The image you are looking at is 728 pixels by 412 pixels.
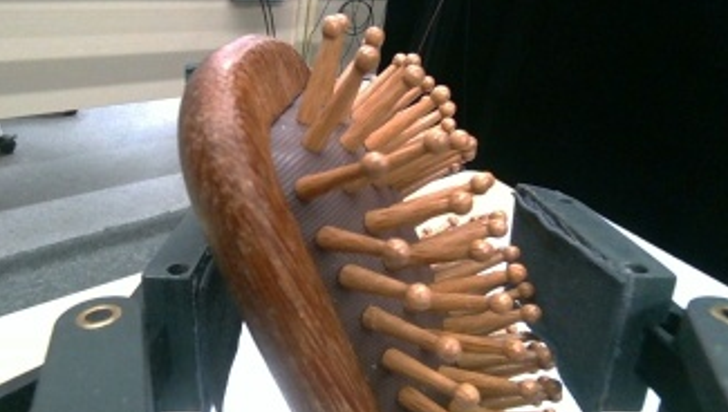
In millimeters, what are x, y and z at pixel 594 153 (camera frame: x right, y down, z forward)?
(591, -137, 1286)

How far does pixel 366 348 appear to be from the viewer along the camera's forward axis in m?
0.082

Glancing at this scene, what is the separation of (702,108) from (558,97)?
33.4cm

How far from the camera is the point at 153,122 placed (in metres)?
1.818

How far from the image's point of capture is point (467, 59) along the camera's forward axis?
1373 millimetres

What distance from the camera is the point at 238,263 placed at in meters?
0.065

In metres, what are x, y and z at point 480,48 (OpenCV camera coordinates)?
(0.324, -0.443, 1.373)

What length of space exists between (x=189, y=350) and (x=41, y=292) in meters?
1.226

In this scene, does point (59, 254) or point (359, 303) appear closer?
point (359, 303)

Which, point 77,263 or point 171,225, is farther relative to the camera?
point 171,225

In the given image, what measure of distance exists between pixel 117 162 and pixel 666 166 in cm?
154.7

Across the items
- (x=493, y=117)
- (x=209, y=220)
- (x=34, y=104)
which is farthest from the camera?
(x=493, y=117)

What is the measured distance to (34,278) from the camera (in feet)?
3.558

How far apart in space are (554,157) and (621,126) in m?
0.201

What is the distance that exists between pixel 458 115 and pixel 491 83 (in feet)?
0.432

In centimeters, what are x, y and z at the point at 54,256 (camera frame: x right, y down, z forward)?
(-76.6, 12.5, 115.1)

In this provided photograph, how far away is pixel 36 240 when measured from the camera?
117.4cm

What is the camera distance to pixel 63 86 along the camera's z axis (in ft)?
3.598

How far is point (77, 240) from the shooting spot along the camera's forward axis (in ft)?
3.949

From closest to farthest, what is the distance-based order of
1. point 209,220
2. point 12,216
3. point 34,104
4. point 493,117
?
point 209,220
point 34,104
point 12,216
point 493,117

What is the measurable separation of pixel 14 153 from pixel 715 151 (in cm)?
190.6

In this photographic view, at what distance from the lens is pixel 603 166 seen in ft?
4.192

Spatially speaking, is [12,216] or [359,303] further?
[12,216]
